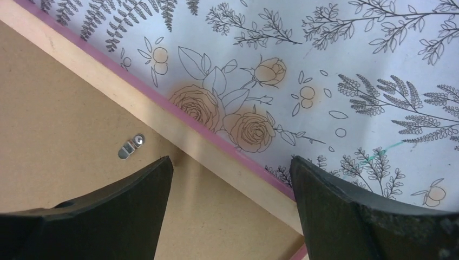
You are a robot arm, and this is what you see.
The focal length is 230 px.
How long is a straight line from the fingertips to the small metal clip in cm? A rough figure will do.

7 cm

